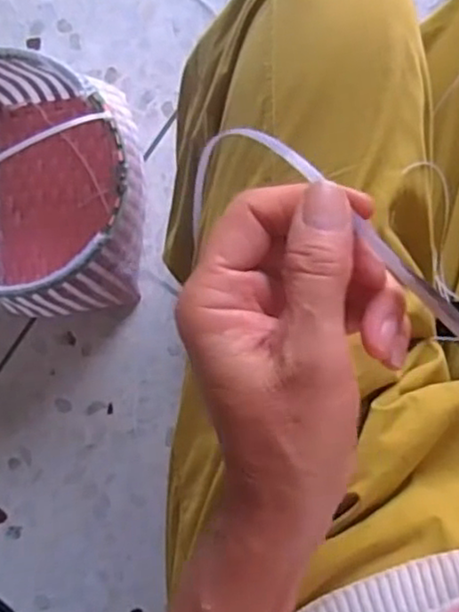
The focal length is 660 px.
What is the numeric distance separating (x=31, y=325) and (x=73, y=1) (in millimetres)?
410

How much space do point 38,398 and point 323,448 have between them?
667mm

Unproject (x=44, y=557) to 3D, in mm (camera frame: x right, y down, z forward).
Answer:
(-225, 307, 821)

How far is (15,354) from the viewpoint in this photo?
2.725 ft

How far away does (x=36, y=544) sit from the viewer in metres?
0.823

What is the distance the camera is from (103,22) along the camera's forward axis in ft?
2.697

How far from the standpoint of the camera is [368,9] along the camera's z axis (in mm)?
313

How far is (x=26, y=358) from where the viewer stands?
2.714 feet

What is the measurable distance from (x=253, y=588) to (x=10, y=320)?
0.657 metres

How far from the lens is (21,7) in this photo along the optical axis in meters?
0.836

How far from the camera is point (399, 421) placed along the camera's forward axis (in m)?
0.324

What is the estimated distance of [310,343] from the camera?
0.214 m

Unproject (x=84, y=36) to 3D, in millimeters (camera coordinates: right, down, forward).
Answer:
(-180, -337, 825)

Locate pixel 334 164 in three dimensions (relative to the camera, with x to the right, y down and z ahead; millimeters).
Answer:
(50, -67, 311)

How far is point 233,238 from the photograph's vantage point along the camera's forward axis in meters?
0.234
